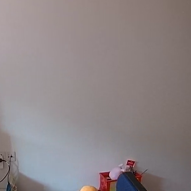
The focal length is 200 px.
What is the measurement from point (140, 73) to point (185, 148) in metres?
0.931

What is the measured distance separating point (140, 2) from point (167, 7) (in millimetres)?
383

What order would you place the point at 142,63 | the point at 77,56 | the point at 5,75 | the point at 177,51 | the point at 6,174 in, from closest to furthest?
the point at 6,174 < the point at 5,75 < the point at 77,56 < the point at 142,63 < the point at 177,51

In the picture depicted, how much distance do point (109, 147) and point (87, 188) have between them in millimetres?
455

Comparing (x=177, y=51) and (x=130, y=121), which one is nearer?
(x=130, y=121)

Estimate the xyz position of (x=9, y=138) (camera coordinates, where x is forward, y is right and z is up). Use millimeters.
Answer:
(1524, -710, -365)

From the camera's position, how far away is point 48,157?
159.2 centimetres

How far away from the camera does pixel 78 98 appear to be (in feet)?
5.652

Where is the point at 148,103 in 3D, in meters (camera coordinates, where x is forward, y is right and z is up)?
(1.897, 0.524, -0.066)

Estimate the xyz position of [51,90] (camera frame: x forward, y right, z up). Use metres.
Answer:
(1.670, -0.372, 0.041)

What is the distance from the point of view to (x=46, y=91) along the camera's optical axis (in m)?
1.657

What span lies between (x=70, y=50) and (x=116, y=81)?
0.496 m

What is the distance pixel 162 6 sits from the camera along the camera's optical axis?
2.119 m

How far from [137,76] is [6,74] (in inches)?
47.48

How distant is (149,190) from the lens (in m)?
1.811

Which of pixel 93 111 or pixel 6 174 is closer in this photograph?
pixel 6 174

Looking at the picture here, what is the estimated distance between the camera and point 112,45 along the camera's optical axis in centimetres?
187.4

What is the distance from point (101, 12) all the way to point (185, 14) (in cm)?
116.7

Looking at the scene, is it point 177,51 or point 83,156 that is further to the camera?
point 177,51

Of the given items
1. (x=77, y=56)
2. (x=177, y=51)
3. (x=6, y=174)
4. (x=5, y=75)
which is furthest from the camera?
(x=177, y=51)

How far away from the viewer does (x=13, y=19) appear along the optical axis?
1.662 meters

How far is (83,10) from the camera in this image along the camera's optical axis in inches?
72.81

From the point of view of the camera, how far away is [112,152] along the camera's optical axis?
1.744 meters
